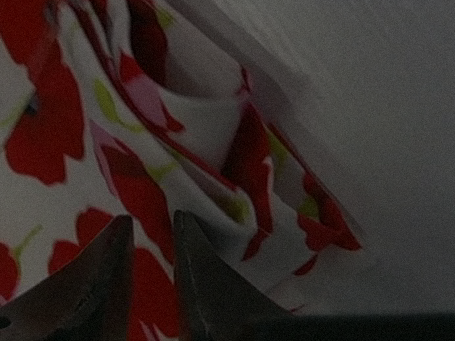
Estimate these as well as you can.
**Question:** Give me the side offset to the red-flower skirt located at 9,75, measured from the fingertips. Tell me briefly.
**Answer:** 6 centimetres to the left, approximately.

